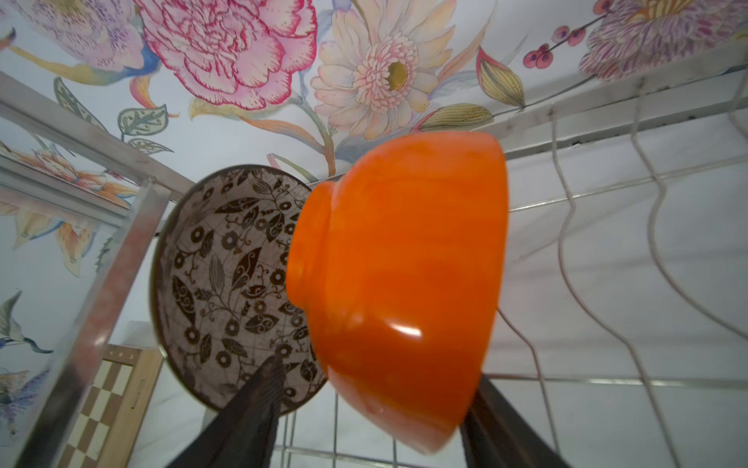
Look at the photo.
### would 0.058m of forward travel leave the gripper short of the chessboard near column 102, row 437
yes

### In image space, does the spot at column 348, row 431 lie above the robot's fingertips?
no

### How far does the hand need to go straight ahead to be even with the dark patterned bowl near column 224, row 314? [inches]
about 1.8in

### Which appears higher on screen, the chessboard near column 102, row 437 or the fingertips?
the fingertips

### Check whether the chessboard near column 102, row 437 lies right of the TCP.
no

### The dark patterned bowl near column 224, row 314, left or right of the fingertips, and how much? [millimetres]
80mm to the left

